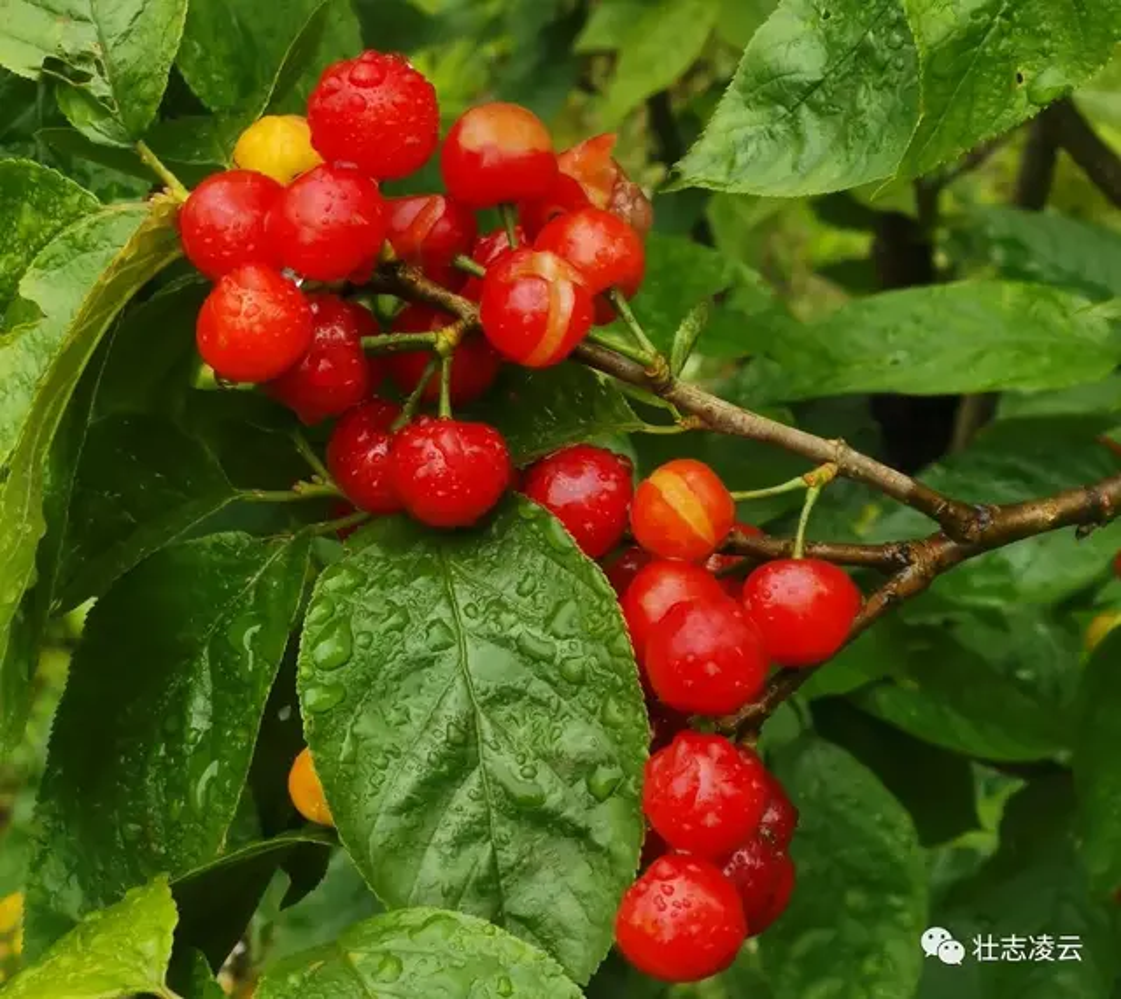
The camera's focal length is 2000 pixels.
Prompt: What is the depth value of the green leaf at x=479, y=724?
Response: Relative to the camera, the green leaf at x=479, y=724 sits at a depth of 22.9 centimetres.

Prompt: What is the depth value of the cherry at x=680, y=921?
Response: Relative to the camera, the cherry at x=680, y=921 sits at a depth of 23.0 centimetres.

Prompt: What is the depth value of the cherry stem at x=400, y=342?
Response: Relative to the camera, the cherry stem at x=400, y=342 sits at a depth of 23.8 centimetres.

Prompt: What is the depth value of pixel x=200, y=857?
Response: Relative to the camera, pixel x=200, y=857 sits at a depth of 24.3 centimetres.

